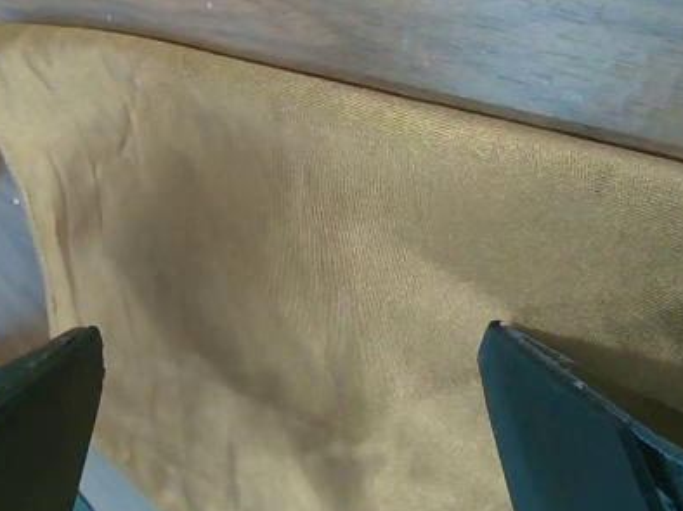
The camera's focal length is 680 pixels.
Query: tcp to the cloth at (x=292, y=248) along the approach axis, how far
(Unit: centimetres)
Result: roughly 4.9 cm
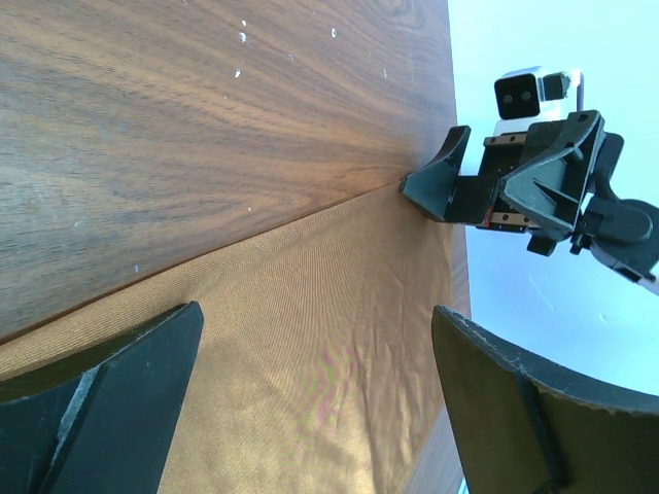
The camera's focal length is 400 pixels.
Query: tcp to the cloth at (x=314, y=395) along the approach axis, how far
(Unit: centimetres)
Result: roughly 0.7 cm
